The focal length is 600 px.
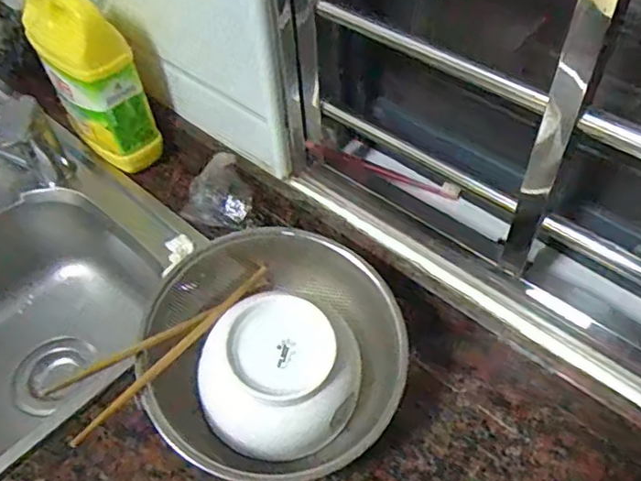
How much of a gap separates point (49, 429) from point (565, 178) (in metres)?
0.53

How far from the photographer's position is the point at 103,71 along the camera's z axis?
0.66 meters

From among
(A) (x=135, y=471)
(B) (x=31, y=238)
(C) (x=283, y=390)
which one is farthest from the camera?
(B) (x=31, y=238)

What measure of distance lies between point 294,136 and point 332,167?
53 millimetres

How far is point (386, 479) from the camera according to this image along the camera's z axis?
0.52 meters

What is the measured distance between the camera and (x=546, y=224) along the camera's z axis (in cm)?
47.7

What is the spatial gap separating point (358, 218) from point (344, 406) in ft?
0.77

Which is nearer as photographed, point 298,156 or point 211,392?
point 211,392

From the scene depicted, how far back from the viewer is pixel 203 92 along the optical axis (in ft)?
2.38

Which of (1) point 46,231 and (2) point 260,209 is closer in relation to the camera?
(2) point 260,209

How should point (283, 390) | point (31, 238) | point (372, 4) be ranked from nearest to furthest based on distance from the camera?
point (283, 390), point (372, 4), point (31, 238)

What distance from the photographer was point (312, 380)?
0.48 metres

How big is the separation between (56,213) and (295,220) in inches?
14.06

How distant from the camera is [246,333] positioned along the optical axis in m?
0.50

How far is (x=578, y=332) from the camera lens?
21.97 inches

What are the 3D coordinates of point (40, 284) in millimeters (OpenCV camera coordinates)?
(-391, 63, 844)

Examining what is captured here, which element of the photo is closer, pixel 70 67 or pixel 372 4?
pixel 372 4

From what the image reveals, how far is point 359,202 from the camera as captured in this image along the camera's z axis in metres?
0.69

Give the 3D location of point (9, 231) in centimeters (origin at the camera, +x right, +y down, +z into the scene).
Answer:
(-41.2, -1.1, 80.6)

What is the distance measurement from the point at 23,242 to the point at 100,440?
377 millimetres

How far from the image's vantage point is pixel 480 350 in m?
0.58

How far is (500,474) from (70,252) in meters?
0.64

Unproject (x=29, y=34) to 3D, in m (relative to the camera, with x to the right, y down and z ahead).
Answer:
(-0.338, -0.239, 0.720)
